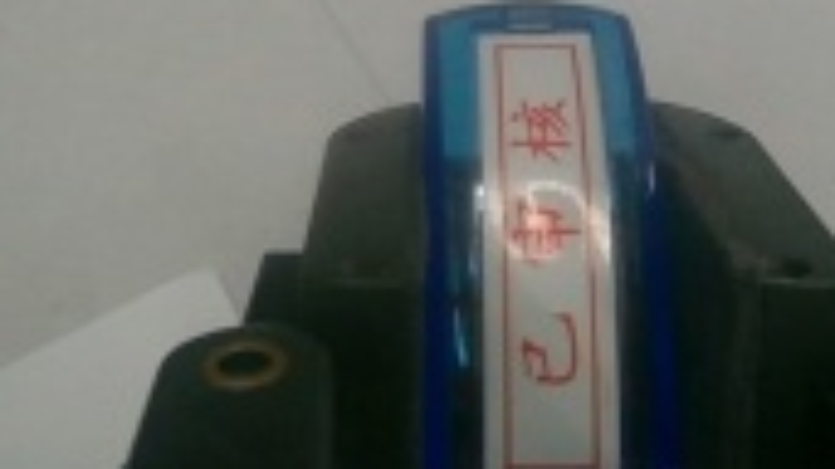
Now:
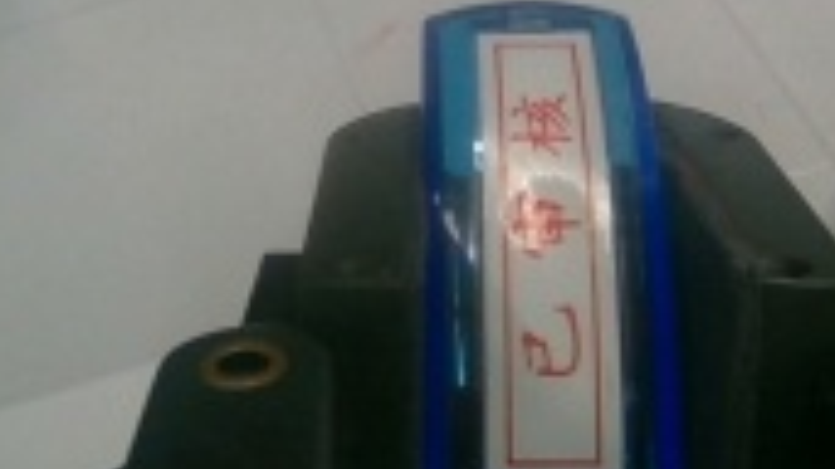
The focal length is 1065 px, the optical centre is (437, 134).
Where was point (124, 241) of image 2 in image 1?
out of view
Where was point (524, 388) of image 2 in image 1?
moved
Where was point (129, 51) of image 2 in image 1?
out of view
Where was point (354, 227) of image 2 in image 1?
on the gripper
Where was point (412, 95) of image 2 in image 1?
out of view
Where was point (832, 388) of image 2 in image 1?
on the gripper
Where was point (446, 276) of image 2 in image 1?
on the gripper
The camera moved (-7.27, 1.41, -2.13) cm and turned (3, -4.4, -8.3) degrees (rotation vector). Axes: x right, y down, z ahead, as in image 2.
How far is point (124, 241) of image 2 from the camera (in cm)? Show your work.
Match in image 1: out of view, so can't triangulate
Depth by eye: about 23.3 cm
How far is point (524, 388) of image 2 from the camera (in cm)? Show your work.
Match in image 1: it moved, so can't triangulate
Depth by eye: about 8.2 cm
